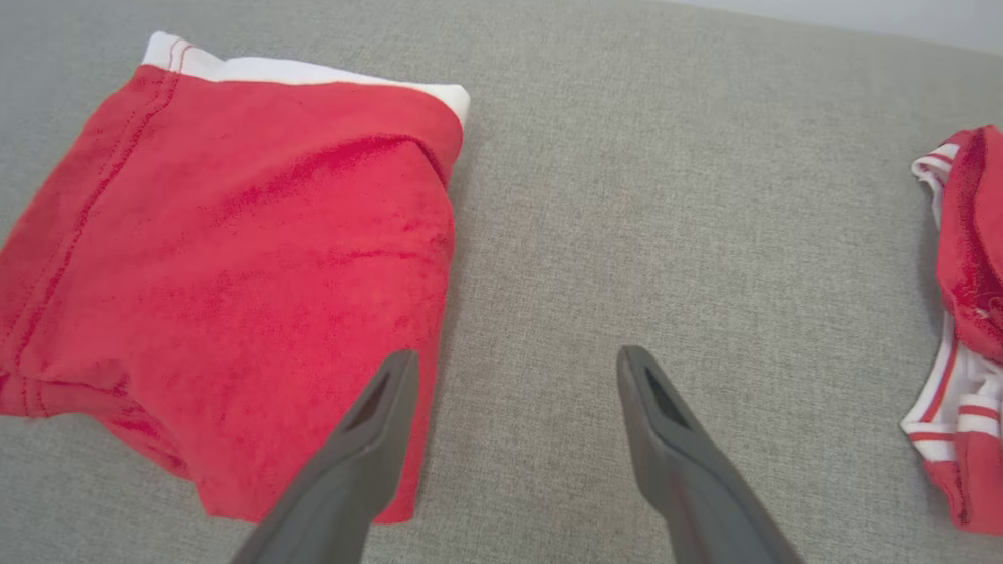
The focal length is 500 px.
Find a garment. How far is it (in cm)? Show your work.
Pixel: (216, 273)
Endpoints: (6, 242), (440, 319)
Size in the image = sqrt((440 - 6)^2 + (319 - 242)^2) = 441 px
Physical size: about 16.4 cm
Depth = focal length * physical size / size in the image = 500 * 16.4 / 441 = 18.6 cm
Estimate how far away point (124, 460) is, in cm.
18.9
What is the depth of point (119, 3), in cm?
30.9
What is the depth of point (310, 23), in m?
0.30
